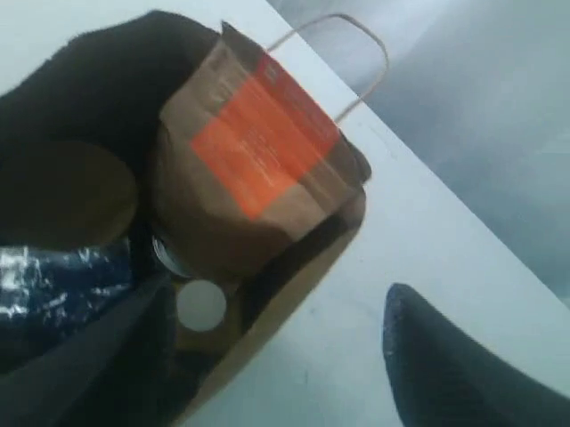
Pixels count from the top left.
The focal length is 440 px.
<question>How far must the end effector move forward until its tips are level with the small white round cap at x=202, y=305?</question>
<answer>6.1 inches.</answer>
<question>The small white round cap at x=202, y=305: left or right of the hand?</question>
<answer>Left.</answer>
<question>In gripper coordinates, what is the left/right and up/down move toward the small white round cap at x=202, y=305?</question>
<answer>2.1 inches left, 4.2 inches down.</answer>
